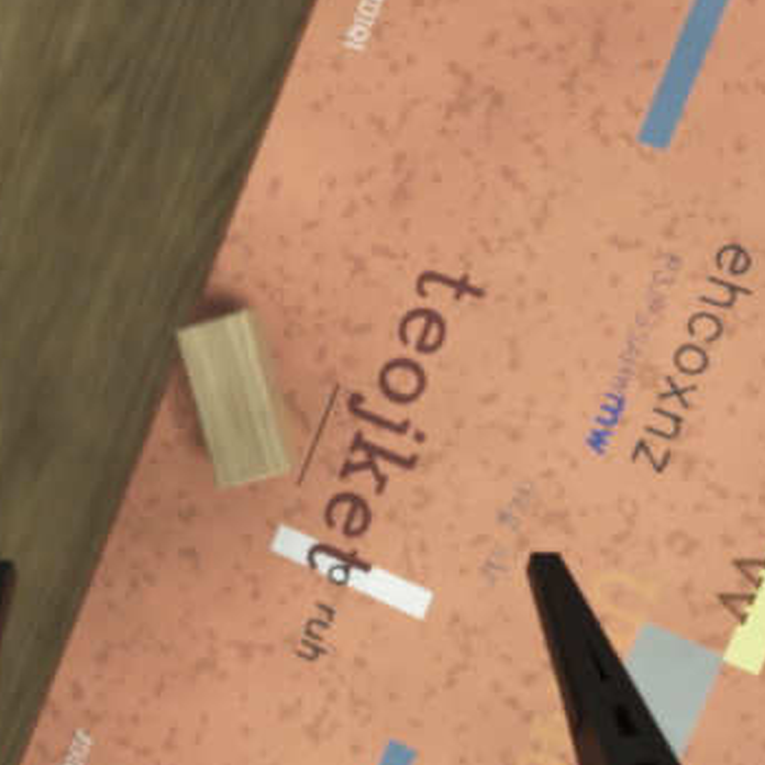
**Question:** Which of the block seen at [238, 398] and the point at [680, 53] is closer to the fingertips?
**Answer:** Go with the block seen at [238, 398].

**Question:** How far must I translate sideways so my jaws align with the point at [673, 741]?
**Answer:** About 3.7 inches to the right.

**Question:** you're the gripper. is the point at [640, 64] less than 10 inches from your fingertips? (yes/no)
**Answer:** Yes

**Question:** How far ahead of your fingertips is the point at [673, 741], counting only the way the gripper faces?
**Answer:** Estimated 0.6 inches.

